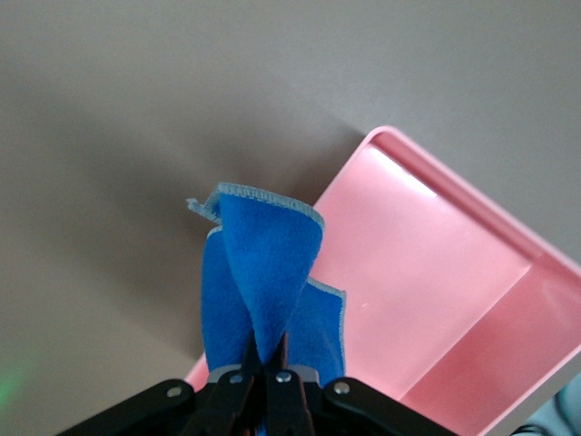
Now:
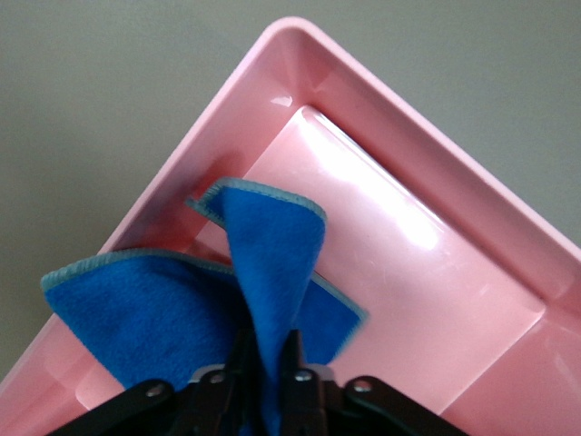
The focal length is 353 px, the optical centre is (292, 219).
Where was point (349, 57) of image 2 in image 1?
[416, 145]
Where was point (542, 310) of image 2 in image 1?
[528, 265]
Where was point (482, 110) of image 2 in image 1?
[488, 137]
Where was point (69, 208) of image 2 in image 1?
[201, 222]
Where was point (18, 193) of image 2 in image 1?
[163, 214]
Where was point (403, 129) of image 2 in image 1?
[444, 176]
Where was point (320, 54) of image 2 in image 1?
[395, 139]
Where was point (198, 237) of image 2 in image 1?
hidden
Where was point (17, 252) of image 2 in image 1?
[166, 254]
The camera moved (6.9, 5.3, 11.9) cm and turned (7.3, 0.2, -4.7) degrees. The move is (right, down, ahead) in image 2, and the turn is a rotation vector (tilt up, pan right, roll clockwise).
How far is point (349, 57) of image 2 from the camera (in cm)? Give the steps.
Same point in image 1: (416, 145)
Lens distortion: small
With the camera's turn undone = (416, 145) rotated by (-7.3, -0.2, 4.7) degrees = (416, 201)
Parallax in y = 201 - 57 = 144 px
Pixels from centre = 201 - 219 = -18 px
Depth = (focal length × move down - pixels from centre × move ahead) / parallax = (353 × 5.3 - (-18) × 11.9) / 144 = (1870.9 - (-214.2)) / 144 = 2085.1 / 144 = 14.5 cm
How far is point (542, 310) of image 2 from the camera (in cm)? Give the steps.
Same point in image 1: (528, 265)
Lens distortion: small
With the camera's turn undone = (528, 265) rotated by (-7.3, -0.2, 4.7) degrees = (526, 331)
Parallax in y = 331 - 310 = 21 px
Pixels from centre = 331 - 219 = 112 px
Depth = (focal length × move down - pixels from centre × move ahead) / parallax = (353 × 5.3 - 112 × 11.9) / 21 = (1870.9 - 1332.8) / 21 = 538.1 / 21 = 25.6 cm
